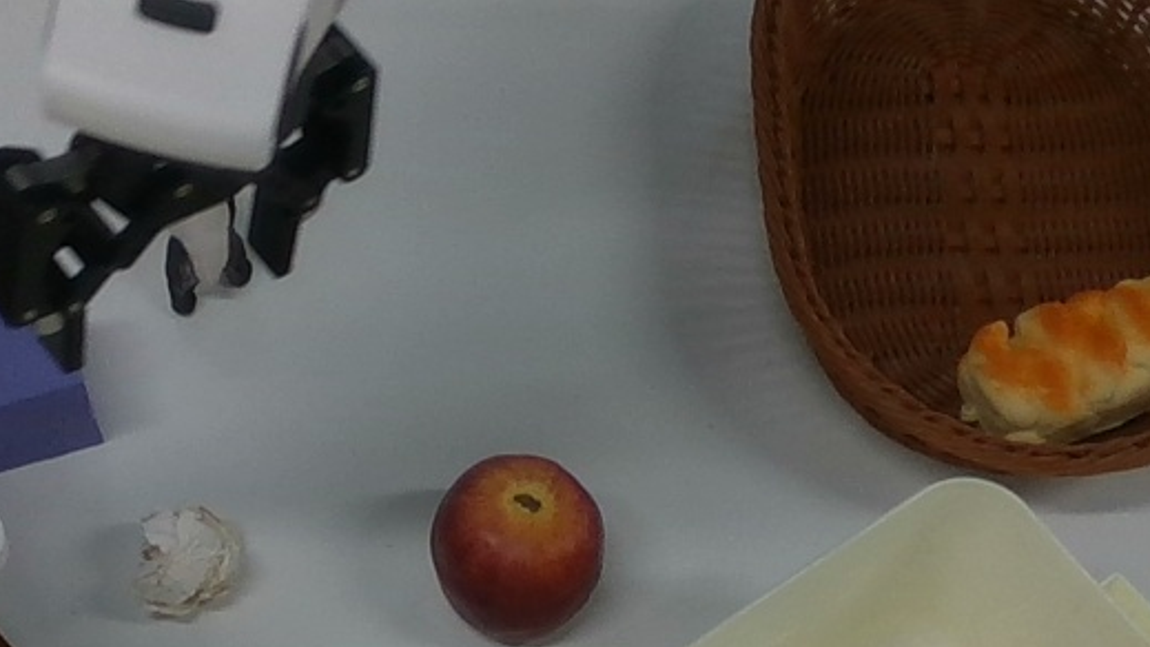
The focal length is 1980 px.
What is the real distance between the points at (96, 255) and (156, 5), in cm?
14.1
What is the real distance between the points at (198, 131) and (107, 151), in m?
0.103
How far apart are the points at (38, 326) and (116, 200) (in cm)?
6.8
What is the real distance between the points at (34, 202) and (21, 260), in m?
0.025
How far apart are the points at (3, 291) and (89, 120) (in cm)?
13.1
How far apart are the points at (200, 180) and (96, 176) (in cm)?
4.4
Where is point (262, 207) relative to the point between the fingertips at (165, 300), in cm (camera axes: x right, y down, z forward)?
3.6, -3.4, -0.3
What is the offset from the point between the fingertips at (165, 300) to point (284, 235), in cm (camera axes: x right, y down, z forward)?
4.5, -2.3, -0.5
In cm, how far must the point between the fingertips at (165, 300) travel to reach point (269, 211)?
5.0
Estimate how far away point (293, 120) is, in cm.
61.9
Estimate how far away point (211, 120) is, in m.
0.522
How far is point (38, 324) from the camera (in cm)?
68.4
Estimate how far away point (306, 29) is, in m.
0.551
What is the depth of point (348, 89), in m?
0.668
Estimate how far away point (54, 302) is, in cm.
66.2
